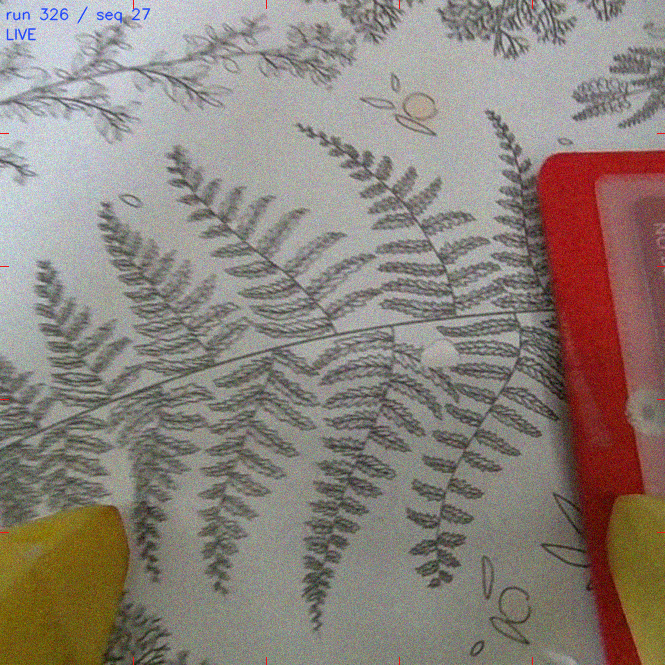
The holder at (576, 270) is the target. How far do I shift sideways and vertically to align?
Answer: 4.3cm right and 3.4cm up.
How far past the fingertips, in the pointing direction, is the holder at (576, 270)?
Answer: ~3.5cm.
